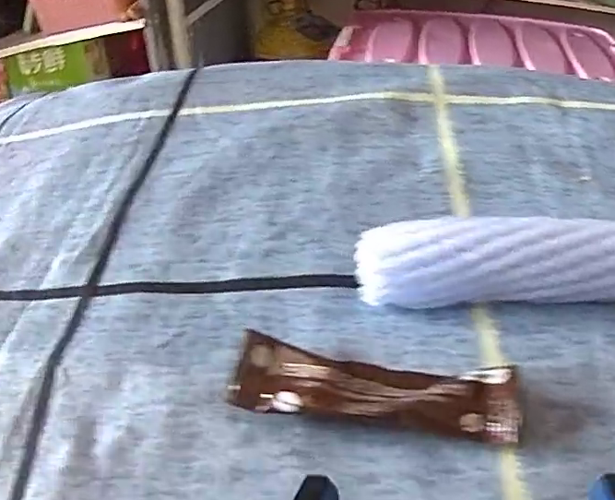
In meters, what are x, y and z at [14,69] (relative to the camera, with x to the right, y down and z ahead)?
(-0.651, -0.399, 1.067)

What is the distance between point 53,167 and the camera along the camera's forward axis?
13.05 inches

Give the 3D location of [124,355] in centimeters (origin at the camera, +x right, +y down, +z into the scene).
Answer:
(-7.2, 3.7, 20.8)

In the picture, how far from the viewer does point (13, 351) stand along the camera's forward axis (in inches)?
8.63

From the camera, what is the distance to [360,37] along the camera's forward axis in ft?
3.193

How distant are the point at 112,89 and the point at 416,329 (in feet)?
1.033

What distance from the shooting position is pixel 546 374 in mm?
174

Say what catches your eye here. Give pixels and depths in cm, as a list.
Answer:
- rolled white towel (506, 266): 18.8 cm
- brown snack wrapper (377, 395): 17.2 cm

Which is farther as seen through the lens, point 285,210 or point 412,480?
point 285,210

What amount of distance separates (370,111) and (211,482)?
0.231 metres

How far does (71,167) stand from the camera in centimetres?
32.7

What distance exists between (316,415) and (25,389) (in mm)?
121

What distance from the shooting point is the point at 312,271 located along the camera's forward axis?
232mm

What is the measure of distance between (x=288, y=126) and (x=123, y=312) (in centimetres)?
14.8

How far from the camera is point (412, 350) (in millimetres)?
191

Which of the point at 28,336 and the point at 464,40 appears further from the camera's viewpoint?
the point at 464,40

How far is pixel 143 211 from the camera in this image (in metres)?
0.280

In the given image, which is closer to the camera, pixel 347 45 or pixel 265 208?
pixel 265 208
